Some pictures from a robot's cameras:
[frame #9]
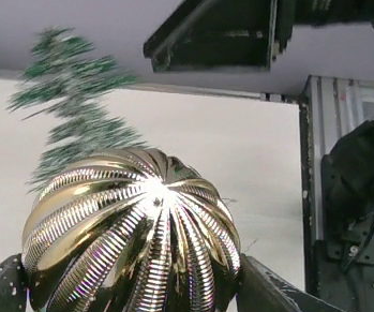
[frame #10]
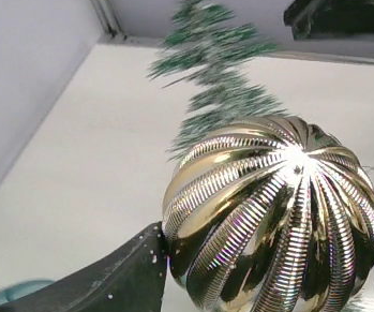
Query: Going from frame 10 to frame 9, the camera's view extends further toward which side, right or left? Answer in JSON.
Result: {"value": "right"}
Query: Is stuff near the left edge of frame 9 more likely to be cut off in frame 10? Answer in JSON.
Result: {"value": "no"}
